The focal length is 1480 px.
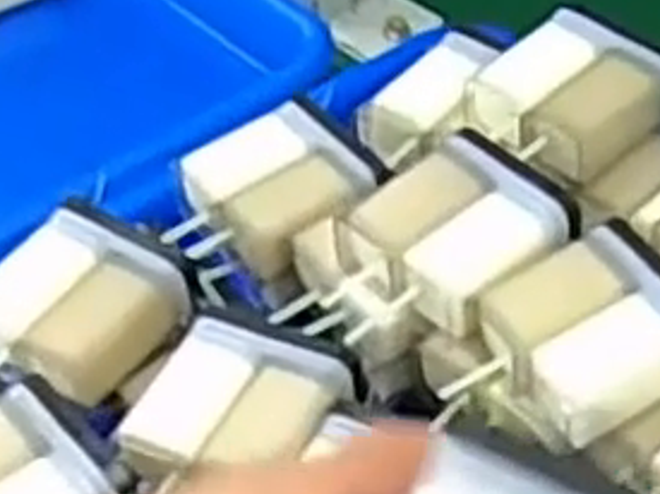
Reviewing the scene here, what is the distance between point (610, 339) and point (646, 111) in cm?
9.8

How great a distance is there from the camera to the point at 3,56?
2.072 ft

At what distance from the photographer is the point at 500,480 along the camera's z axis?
0.691ft

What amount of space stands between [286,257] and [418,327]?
5.3cm

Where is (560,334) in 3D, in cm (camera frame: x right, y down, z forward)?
(5.8, 2.2, 37.0)

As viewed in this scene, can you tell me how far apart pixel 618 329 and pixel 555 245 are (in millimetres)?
34

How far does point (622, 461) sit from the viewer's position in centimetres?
37.1

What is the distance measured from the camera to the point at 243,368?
0.397 meters

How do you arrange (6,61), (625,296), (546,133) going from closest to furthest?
(625,296), (546,133), (6,61)

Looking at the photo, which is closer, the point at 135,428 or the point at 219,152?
the point at 135,428

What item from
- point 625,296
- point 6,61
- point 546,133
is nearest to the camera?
point 625,296

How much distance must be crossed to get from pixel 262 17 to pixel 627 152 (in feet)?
0.661

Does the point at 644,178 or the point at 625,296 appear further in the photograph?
the point at 644,178

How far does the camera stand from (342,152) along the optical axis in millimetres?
457

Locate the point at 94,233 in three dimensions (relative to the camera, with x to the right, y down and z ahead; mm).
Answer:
(-66, -4, 434)

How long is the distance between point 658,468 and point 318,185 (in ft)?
0.461

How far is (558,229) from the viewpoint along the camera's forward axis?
15.53 inches

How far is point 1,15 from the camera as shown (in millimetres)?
628

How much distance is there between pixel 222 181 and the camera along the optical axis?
45.1cm

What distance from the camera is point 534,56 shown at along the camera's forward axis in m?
0.448

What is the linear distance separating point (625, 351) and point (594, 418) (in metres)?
0.019

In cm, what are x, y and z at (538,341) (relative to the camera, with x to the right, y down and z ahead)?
(5.2, 2.4, 36.9)
